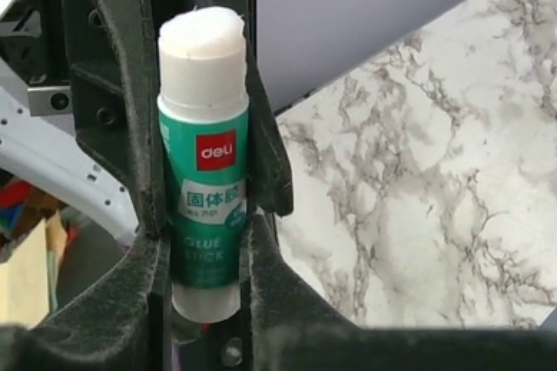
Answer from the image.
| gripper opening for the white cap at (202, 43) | 1.7 centimeters |
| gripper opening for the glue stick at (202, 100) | 1.7 centimeters |
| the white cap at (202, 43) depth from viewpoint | 10.4 centimeters |
